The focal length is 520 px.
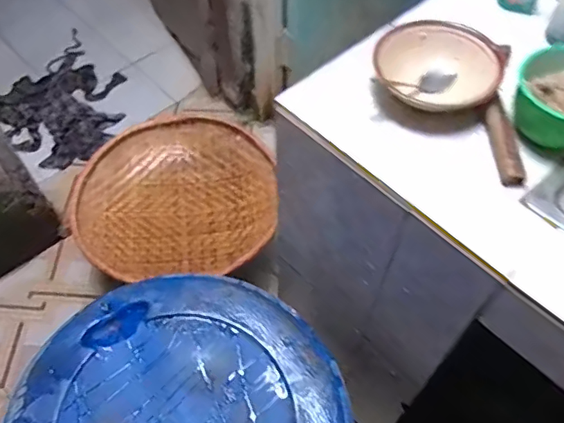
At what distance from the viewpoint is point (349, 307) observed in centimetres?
101.0

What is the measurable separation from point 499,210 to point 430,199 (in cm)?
8.5

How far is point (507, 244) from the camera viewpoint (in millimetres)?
652

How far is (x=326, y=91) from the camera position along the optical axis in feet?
2.49

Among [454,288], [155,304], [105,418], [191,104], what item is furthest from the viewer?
[191,104]

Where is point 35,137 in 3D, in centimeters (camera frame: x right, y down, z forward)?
(-89.0, -26.4, 185.3)

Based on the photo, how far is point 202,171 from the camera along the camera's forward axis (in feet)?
4.99

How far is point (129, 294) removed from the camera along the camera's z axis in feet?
2.93

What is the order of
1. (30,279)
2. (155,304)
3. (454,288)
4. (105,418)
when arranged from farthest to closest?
(30,279), (155,304), (105,418), (454,288)

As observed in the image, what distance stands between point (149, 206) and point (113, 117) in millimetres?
671

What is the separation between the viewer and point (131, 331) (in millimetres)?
856

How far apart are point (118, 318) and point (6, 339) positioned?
786mm

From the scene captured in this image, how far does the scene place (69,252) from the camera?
1.61 meters

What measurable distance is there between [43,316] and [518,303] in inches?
52.39

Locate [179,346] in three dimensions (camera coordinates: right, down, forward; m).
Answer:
(-0.171, 0.226, 0.845)

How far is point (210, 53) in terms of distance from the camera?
1943 millimetres

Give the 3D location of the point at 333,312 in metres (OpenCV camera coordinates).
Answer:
(0.107, 0.211, 1.073)

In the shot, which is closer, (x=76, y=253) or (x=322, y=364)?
(x=322, y=364)

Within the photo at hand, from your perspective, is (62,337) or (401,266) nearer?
(401,266)

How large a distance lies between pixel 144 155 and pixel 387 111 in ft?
3.12

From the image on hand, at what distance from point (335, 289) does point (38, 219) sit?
37.73 inches

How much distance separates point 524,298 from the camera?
0.61 meters

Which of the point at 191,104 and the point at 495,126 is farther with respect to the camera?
the point at 191,104
